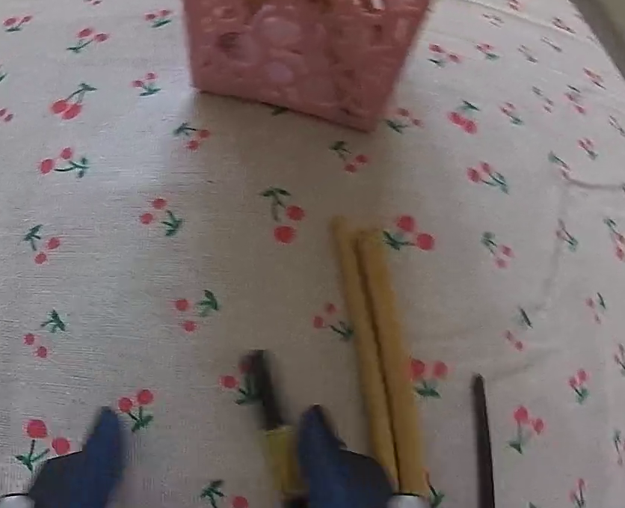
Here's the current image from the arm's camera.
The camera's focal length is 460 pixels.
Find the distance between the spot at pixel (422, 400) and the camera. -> Approximately 12.0 cm
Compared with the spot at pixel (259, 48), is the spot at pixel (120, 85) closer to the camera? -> No
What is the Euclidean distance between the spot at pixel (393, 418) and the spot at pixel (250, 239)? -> Approximately 6.2 cm
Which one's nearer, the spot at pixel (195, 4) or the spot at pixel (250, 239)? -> The spot at pixel (195, 4)
